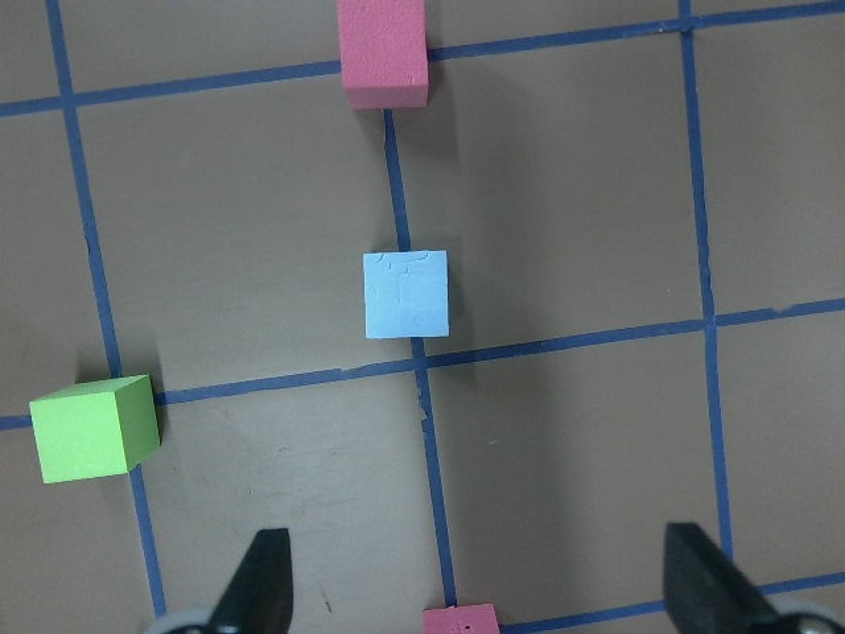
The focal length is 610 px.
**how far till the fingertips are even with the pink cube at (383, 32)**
about 280 mm

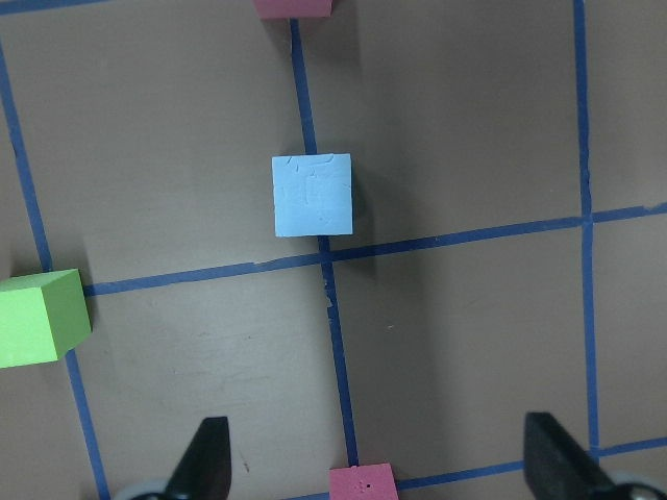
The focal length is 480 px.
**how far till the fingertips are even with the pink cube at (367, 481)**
about 272 mm

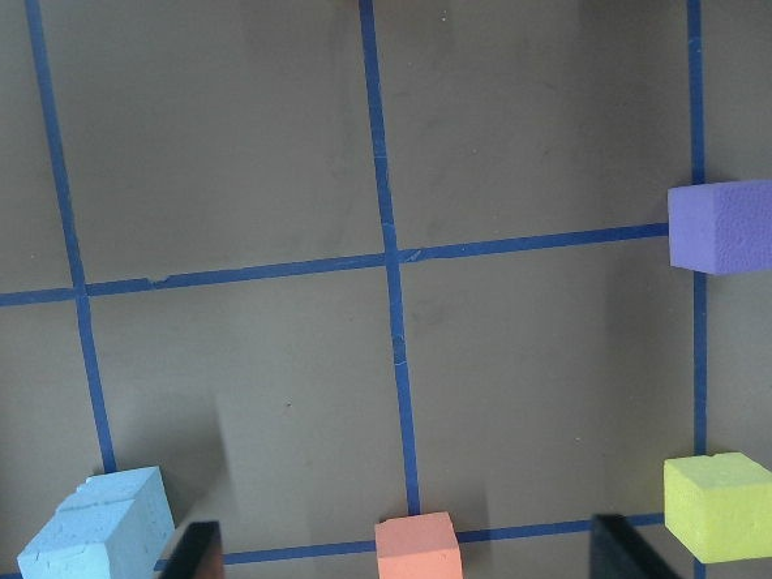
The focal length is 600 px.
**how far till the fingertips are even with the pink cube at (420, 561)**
about 272 mm

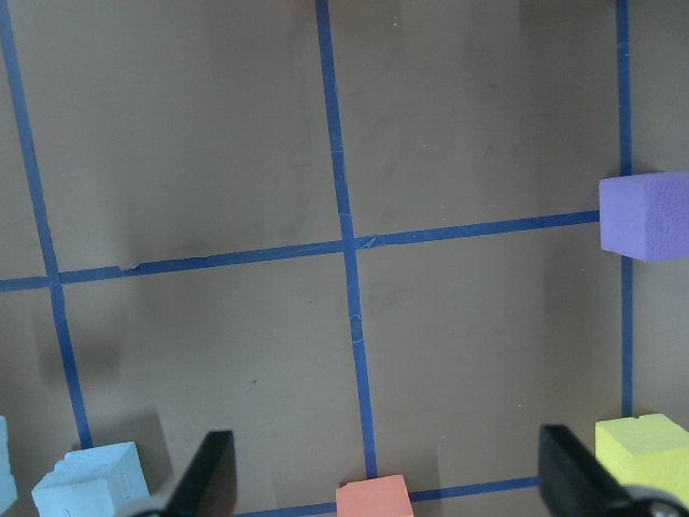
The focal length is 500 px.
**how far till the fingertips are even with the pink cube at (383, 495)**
about 250 mm

